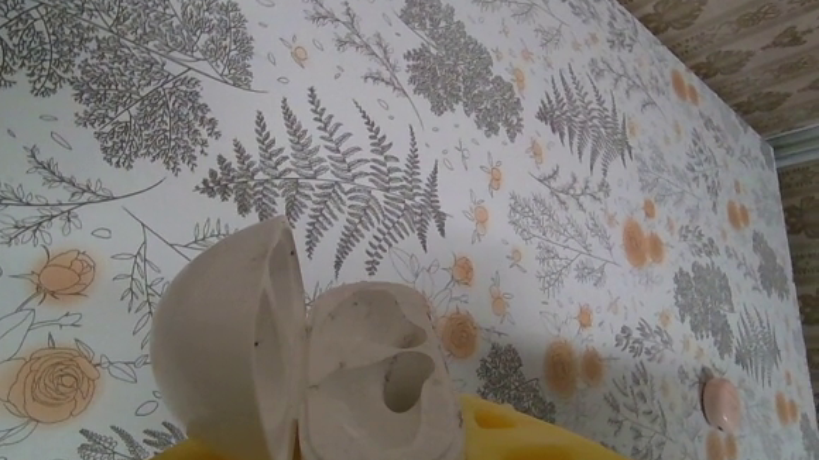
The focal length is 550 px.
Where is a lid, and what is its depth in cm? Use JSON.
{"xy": [228, 330], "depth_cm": 6.0}
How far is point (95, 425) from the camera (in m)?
0.202
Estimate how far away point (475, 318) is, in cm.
34.4
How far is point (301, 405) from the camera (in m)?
0.068
